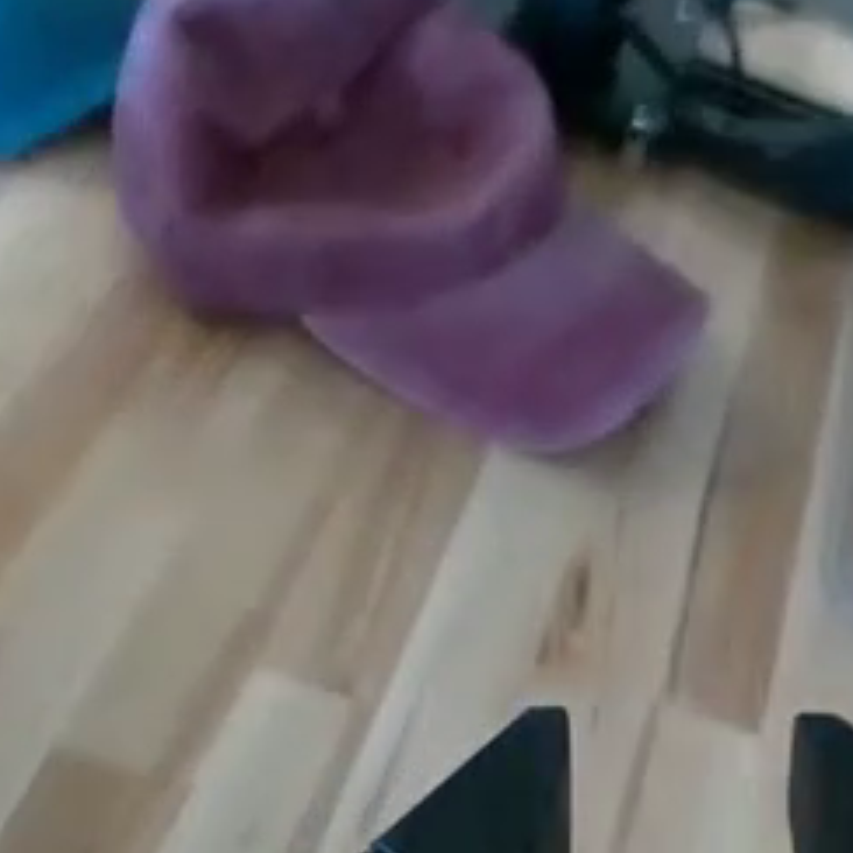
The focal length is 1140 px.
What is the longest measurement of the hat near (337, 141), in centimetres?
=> 24.7
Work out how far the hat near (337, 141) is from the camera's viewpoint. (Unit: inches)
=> 19.0
